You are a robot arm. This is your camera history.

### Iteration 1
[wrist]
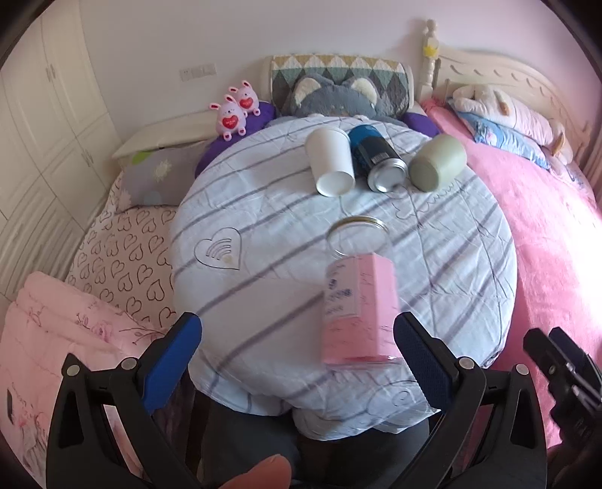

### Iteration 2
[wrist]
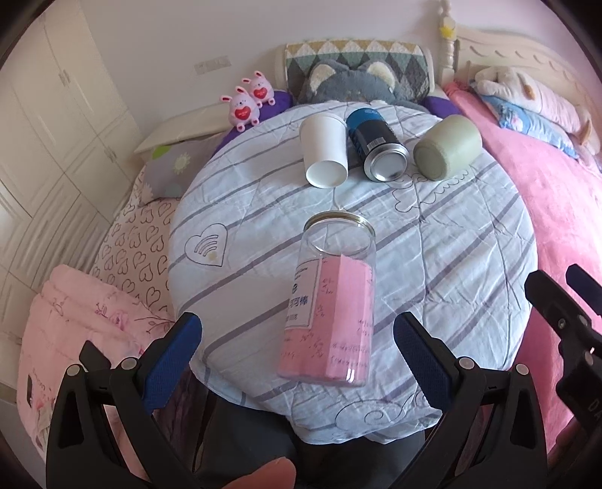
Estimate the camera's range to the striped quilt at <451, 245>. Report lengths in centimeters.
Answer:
21.3 centimeters.
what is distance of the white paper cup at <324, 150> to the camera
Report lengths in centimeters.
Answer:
26.2 centimeters.
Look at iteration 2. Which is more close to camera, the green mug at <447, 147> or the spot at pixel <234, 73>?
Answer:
The green mug at <447, 147>.
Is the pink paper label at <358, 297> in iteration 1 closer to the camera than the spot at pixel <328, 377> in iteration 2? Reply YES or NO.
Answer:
NO.
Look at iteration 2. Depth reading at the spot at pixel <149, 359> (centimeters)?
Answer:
6.7 centimeters.
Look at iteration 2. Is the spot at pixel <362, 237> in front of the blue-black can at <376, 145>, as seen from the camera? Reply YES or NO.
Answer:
YES.
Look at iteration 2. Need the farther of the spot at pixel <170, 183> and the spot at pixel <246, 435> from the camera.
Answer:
The spot at pixel <170, 183>.
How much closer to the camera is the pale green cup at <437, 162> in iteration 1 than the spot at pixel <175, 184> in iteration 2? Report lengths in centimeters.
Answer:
73.6 centimeters.
